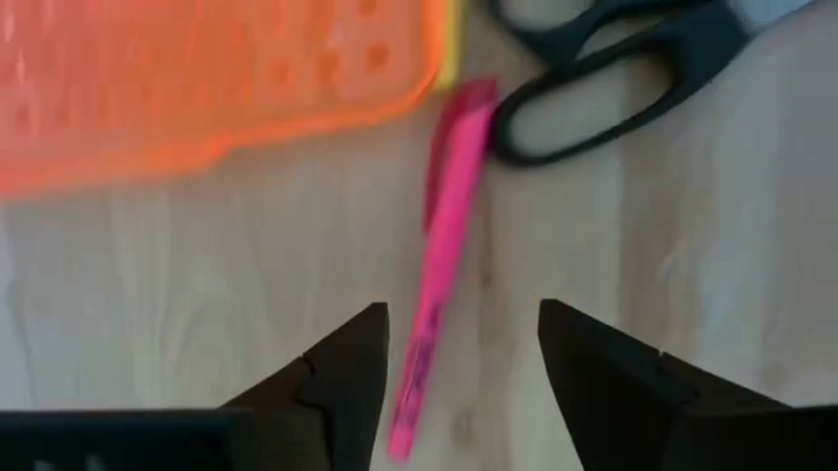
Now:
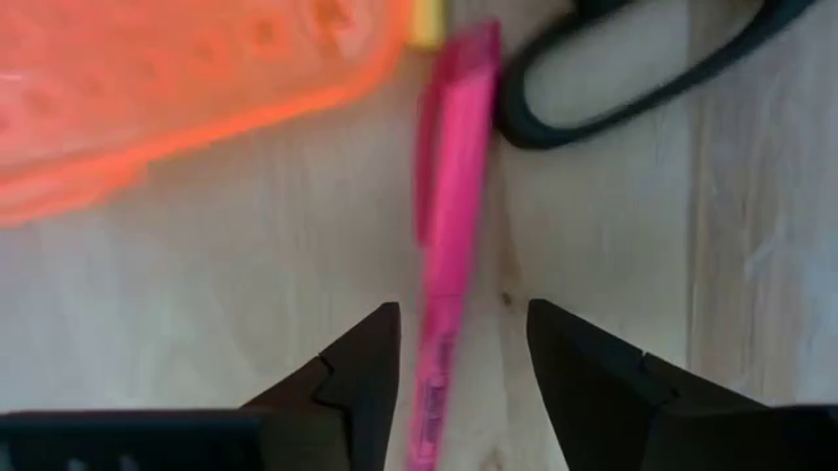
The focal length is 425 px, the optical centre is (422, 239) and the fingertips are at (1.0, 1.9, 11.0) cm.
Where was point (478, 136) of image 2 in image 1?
[473, 159]
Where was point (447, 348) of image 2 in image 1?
[436, 316]
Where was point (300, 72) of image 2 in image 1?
[353, 96]
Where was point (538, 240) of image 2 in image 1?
[513, 237]
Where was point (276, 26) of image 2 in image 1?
[340, 62]
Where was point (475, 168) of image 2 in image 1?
[470, 182]
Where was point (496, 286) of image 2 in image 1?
[480, 268]
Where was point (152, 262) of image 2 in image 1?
[202, 237]
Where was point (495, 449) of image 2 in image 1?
[468, 405]
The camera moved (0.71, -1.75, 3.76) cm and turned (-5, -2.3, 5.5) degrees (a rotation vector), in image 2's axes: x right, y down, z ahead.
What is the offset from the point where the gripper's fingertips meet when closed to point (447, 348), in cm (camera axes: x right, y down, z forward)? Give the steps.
Same point in image 1: (436, 316)
Lens distortion: small
Corrected for the turn = (436, 316) rotated by (5, 2.3, -5.5) degrees = (458, 276)
Parallax in y = 276 - 348 = -72 px
Pixels from centre = 276 - 239 = 37 px
Depth = (focal length · move down - pixels from centre · move ahead) / parallax = (425 · (-1.75) - 37 · 3.76) / (-72) = (-743.75 - 139.12) / (-72) = -882.87 / (-72) = 12.3 cm
Right of the camera = (x - centre x) · depth / focal length = (447 - 422) · 12.3 / 425 = 0.7 cm
Down from the camera = (y - centre y) · depth / focal length = (348 - 239) · 12.3 / 425 = 3.2 cm
From the fingertips = (right, down, depth) - fingertips = (0.7, 3.2, 12.3) - (1.0, 1.9, 11.0) = (-0.3, 1.3, 1.3) cm
Between the fingers? maybe
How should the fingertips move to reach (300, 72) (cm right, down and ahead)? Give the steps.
Same point in image 1: (353, 96)
Lens distortion: small
Corrected for the turn = (353, 96) rotated by (5, 2.3, -5.5) degrees = (353, 61)
Parallax in x = 353 - 300 = 53 px
Pixels from centre = 353 - 422 = -69 px
Depth = (focal length · move right - pixels from centre · move ahead) / parallax = (425 · 0.71 - (-69) · 3.76) / 53 = (301.75 - (-259.44)) / 53 = 561.19 / 53 = 10.6 cm
Right of the camera = (x - centre x) · depth / focal length = (300 - 422) · 10.6 / 425 = -3.0 cm
Down from the camera = (y - centre y) · depth / focal length = (72 - 239) · 10.6 / 425 = -4.2 cm
From the fingertips = (right, down, depth) - fingertips = (-3.0, -4.2, 10.6) - (1.0, 1.9, 11.0) = (-4.0, -6.1, -0.4) cm
Between the fingers? no
